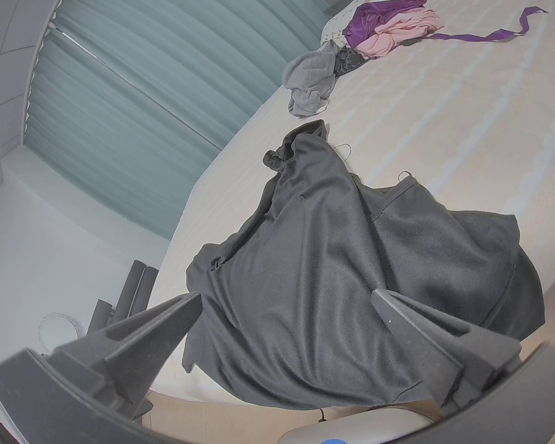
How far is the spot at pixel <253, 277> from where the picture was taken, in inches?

about 11.7 in

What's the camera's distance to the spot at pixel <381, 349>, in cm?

about 12.6 cm

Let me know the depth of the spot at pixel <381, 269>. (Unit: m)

about 0.150 m

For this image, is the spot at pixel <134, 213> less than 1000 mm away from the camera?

no

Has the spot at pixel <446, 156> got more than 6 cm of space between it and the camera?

yes

